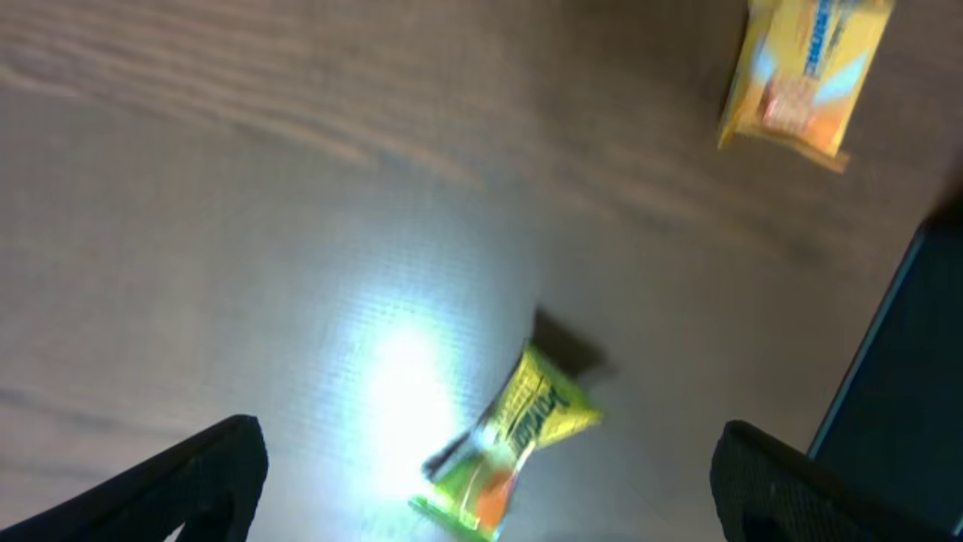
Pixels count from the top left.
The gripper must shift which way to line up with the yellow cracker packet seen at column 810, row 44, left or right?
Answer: right
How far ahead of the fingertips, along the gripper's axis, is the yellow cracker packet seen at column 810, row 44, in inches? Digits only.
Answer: 6.2
